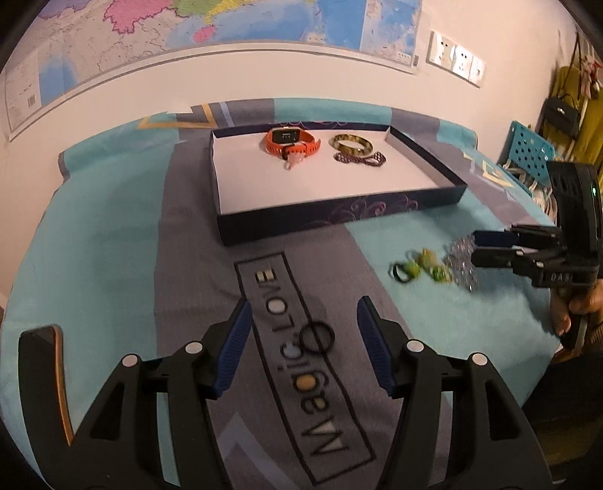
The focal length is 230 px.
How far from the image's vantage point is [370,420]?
0.101 metres

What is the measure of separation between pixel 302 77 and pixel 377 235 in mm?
325

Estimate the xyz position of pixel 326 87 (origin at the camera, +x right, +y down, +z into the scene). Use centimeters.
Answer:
(4.2, -29.2, 36.2)

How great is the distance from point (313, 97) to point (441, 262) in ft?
1.183

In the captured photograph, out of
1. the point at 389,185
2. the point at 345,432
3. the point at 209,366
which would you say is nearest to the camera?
the point at 209,366

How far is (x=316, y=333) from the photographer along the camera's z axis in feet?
0.452

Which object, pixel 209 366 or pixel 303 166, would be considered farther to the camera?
pixel 303 166

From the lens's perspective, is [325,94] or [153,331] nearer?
[153,331]

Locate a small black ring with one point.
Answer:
(318, 337)

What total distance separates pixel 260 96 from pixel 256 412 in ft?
1.406

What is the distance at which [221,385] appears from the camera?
0.065 meters

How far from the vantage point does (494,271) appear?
0.187 metres

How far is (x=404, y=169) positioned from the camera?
0.301 metres

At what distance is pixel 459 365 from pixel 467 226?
9.06 inches

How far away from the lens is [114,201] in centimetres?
20.3

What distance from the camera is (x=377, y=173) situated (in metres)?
0.278

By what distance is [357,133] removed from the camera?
13.52 inches

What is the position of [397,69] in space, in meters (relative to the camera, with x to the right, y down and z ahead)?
(0.199, -0.367, 0.357)
